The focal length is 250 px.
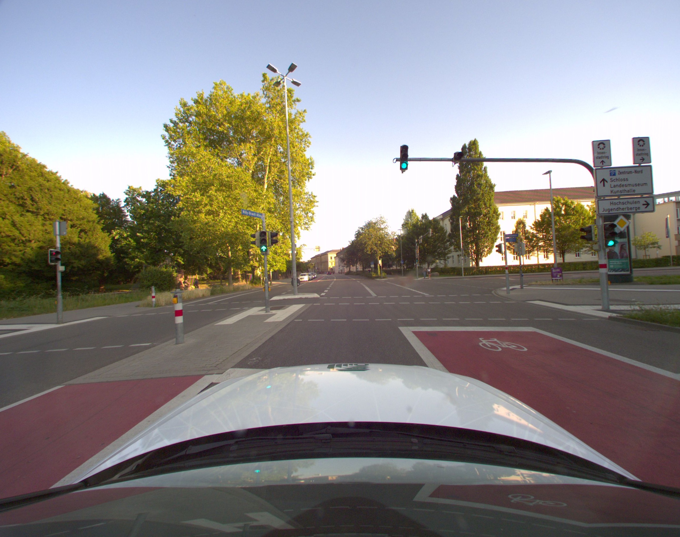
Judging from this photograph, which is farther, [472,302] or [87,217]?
[87,217]

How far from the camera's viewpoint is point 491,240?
41.6 meters

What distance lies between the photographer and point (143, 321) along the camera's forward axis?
10.1 m

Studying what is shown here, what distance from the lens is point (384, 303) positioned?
39.1 feet

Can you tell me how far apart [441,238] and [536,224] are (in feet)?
50.2

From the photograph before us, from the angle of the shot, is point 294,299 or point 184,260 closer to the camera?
point 294,299

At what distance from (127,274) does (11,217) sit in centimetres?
2566

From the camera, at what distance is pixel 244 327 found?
741cm

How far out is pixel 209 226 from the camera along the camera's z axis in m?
24.4

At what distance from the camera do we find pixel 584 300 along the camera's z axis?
35.5 ft

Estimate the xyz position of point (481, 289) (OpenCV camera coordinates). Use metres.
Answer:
(10.04, 1.60, 18.75)

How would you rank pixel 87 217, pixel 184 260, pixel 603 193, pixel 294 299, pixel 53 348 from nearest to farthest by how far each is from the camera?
pixel 53 348
pixel 603 193
pixel 294 299
pixel 87 217
pixel 184 260

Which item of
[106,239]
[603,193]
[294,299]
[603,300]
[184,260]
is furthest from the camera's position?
[184,260]

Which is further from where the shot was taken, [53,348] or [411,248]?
[411,248]

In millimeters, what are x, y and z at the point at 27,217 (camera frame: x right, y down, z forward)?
(-30749, -4733, 24631)

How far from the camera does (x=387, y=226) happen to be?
44.3 metres

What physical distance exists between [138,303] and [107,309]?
3.52 metres

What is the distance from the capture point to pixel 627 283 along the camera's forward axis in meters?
16.1

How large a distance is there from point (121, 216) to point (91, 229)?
22172 mm

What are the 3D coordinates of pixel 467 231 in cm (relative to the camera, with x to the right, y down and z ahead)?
(1901, -549, 3943)

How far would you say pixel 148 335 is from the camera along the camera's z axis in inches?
283

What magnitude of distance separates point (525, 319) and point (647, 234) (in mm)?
54672

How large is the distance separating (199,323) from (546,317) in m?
11.3
